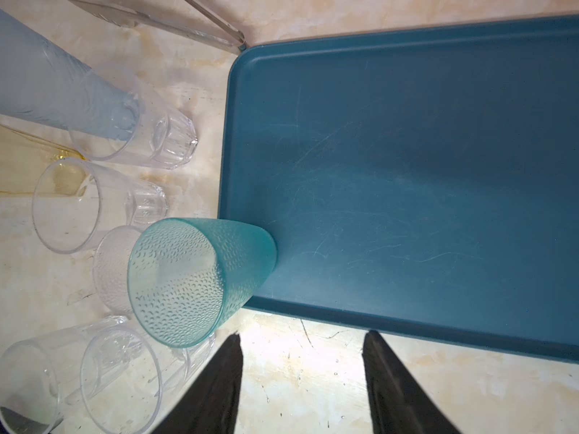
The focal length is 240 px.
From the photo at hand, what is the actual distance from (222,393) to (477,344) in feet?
0.782

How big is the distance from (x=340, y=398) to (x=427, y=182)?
0.220 meters

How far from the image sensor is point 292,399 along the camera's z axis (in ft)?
0.865

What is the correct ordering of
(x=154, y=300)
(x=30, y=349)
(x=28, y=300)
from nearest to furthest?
(x=154, y=300), (x=30, y=349), (x=28, y=300)

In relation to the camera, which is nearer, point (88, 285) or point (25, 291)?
point (88, 285)

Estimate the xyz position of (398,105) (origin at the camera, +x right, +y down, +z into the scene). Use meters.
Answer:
(0.110, -0.105, 0.236)

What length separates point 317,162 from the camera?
257mm

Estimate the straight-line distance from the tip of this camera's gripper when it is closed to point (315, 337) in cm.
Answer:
17.8

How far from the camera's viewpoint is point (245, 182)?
280 mm

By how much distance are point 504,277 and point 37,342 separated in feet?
1.431

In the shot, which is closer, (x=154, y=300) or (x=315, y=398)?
(x=154, y=300)

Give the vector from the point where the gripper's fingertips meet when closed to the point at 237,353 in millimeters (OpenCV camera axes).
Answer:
(-25, -1, -4)

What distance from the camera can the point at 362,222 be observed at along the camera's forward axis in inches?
9.58

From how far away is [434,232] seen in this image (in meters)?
0.225

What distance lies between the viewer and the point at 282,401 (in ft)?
0.875

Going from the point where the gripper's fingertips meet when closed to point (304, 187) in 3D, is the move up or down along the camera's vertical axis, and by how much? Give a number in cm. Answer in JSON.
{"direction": "up", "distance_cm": 7.8}

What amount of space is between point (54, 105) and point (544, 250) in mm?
465

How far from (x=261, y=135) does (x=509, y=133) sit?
9.61 inches

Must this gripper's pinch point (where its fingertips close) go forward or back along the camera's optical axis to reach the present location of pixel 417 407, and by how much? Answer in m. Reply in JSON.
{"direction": "back", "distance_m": 0.036}

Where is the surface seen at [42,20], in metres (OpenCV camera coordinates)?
(-0.379, -0.282, 0.387)

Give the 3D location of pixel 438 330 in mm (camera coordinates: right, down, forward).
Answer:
(141, 99, 223)

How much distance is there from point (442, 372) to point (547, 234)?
0.149 meters

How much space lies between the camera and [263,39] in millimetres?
284

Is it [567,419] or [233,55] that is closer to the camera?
[567,419]

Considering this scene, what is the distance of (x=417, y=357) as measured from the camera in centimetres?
23.1

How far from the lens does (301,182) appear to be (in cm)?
26.1

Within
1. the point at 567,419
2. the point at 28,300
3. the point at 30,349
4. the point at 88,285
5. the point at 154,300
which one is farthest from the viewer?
the point at 28,300
